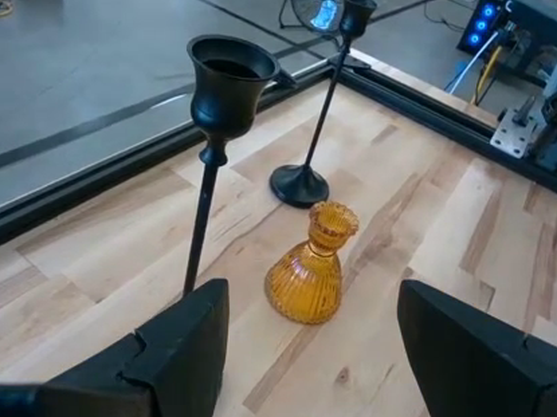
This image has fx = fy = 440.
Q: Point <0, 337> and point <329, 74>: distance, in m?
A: 0.616 metres
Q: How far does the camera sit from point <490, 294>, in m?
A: 0.438 metres
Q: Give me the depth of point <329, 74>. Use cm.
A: 74.3 centimetres
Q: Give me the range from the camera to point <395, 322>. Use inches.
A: 15.1 inches
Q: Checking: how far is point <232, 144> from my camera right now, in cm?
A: 53.2 centimetres
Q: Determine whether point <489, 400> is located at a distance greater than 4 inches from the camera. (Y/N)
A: N
